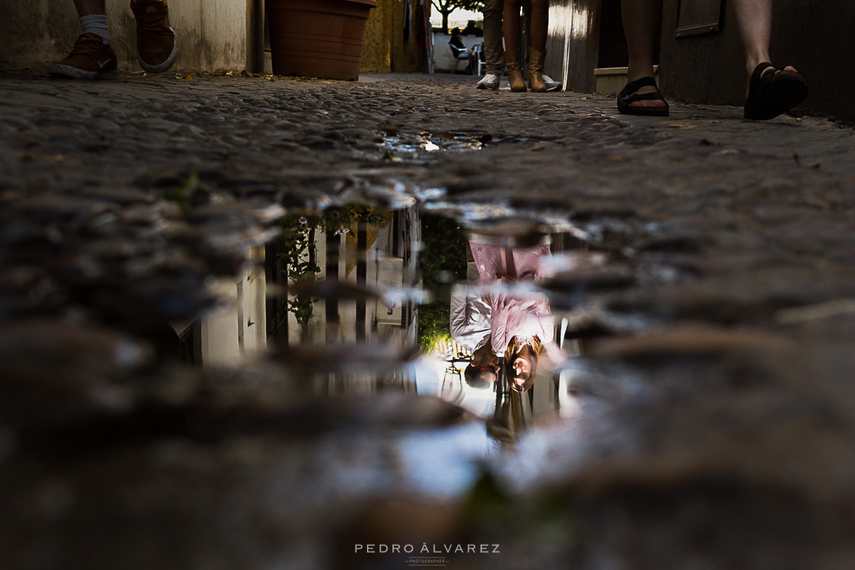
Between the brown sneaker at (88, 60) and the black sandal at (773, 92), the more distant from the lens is the brown sneaker.
